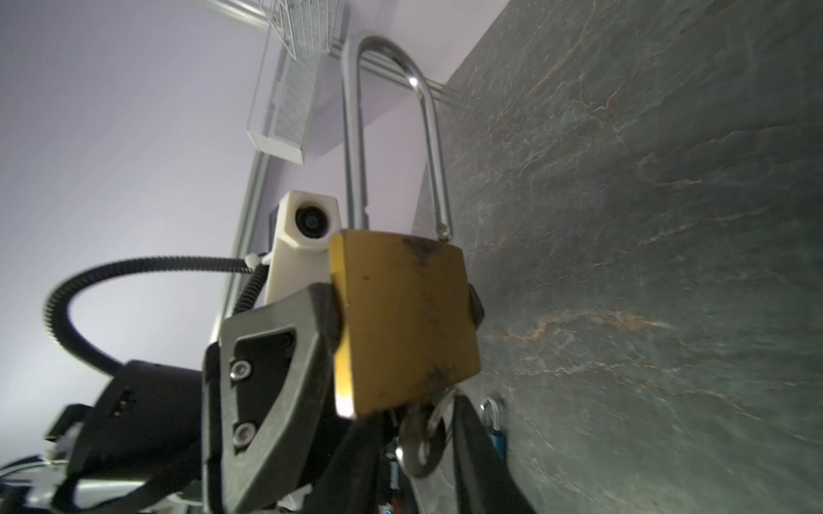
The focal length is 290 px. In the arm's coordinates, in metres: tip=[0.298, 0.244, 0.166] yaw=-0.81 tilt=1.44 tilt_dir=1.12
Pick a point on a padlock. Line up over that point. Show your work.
Padlock: at (401, 320)
Going straight down, the gripper lands at: (413, 412)
Error right in the picture ≈ 0.023 m (measured in the arm's xy plane; from this camera angle, the point appears left of the landing spot)
Error up in the picture ≈ 0.017 m
Picture right, in the arm's axes = (cos(yaw), sin(yaw)) = (cos(-0.81), sin(-0.81)) = (0.689, -0.724)
Picture up, in the arm's axes = (-sin(yaw), cos(yaw)) = (0.724, 0.689)
Move = error right × picture right + error up × picture up = 0.023 × (0.689, -0.724) + 0.017 × (0.724, 0.689) = (0.028, -0.005) m
Goal = tip + move = (0.298, 0.244) + (0.028, -0.005) = (0.326, 0.239) m
Distance to move = √(0.028² + (-0.005)²) = 0.028 m
Lined up before moving (within 0.02 m)? 0.028 ≥ 0.02, so no
